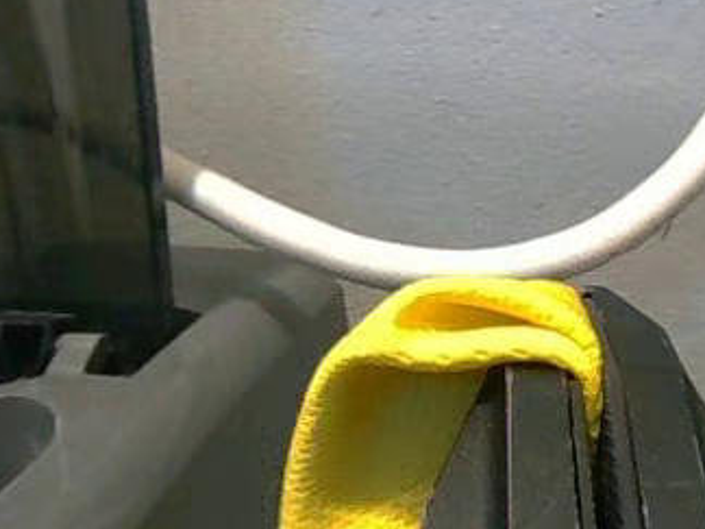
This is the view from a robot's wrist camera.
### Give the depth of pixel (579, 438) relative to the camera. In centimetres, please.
It's roughly 7.8cm from the lens.

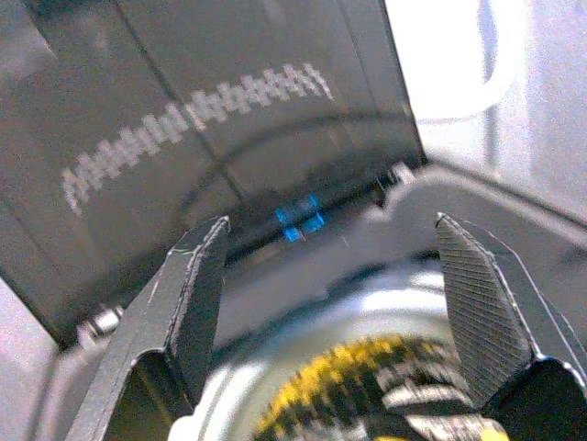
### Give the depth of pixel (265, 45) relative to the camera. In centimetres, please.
It's roughly 33.6cm from the lens.

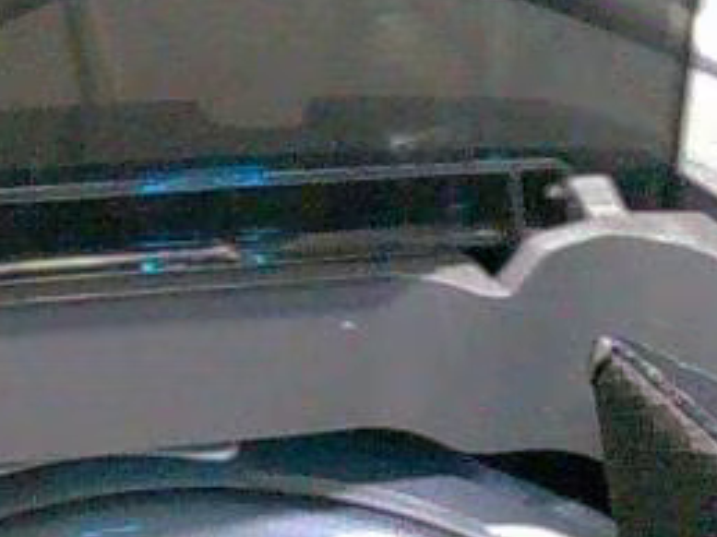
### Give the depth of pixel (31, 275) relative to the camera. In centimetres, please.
It's roughly 36.9cm from the lens.

